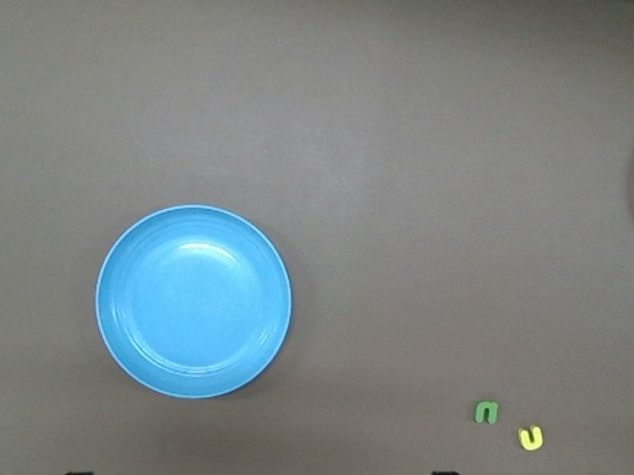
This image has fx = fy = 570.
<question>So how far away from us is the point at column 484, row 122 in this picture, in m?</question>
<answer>About 0.623 m</answer>
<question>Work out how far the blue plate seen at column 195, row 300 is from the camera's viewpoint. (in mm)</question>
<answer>About 590 mm</answer>
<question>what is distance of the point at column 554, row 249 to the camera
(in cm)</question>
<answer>About 62.8 cm</answer>
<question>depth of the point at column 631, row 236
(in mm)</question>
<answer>About 636 mm</answer>
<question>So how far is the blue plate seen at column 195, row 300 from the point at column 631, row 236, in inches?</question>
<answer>About 19.1 in</answer>
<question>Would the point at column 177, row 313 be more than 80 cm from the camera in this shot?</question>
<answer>No</answer>
